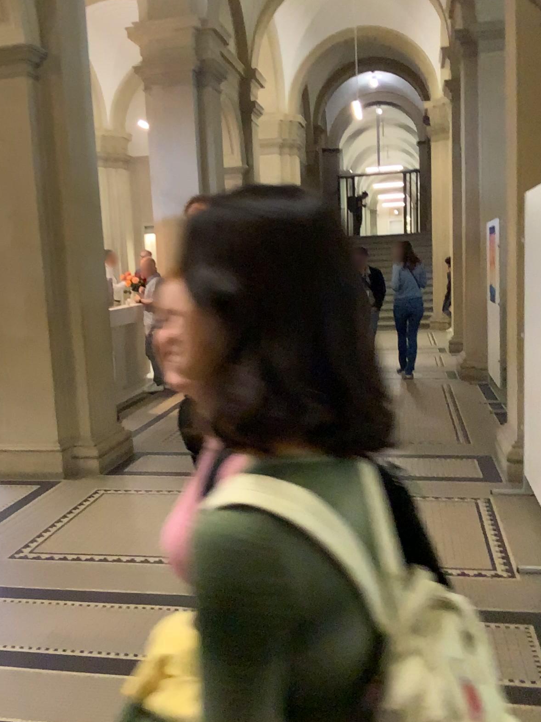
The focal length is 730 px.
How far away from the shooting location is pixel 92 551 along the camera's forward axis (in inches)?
161

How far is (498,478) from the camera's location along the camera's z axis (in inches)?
198

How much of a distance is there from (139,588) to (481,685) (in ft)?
10.1

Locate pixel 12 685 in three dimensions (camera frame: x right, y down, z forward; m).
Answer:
(-0.99, 1.25, 2.81)

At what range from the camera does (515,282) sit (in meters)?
4.75

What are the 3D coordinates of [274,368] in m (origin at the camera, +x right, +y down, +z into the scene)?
(0.00, 0.01, 0.75)

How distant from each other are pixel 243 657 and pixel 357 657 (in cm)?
12

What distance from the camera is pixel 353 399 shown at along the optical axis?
77cm

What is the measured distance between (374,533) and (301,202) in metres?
0.36

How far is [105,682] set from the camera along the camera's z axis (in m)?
2.78

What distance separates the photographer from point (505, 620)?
3248 millimetres

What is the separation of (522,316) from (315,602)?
428cm

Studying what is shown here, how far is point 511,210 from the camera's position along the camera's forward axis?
4.73 m

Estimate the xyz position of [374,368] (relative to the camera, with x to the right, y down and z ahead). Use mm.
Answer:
(111, 8, 790)

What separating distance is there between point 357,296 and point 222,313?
0.15 m

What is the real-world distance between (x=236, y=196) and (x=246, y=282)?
11 centimetres

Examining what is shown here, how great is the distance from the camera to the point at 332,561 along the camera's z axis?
71 centimetres

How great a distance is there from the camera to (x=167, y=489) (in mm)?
4962
